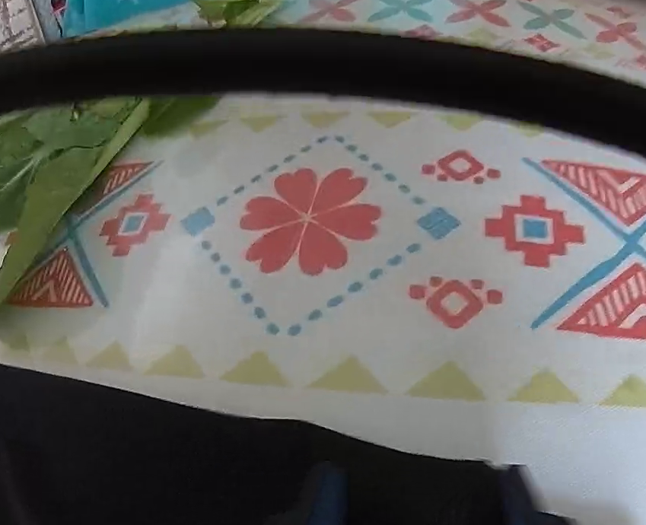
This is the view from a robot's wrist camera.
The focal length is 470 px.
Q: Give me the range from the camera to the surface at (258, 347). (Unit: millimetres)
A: 155 millimetres.
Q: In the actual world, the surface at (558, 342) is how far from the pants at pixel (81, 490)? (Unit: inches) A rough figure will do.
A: 6 inches.
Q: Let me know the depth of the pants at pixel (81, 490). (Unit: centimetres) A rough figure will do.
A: 12 centimetres.
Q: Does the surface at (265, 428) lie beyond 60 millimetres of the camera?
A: Yes.
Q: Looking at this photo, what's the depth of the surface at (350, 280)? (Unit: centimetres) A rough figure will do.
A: 16 centimetres.
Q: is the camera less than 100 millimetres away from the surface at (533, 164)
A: No.
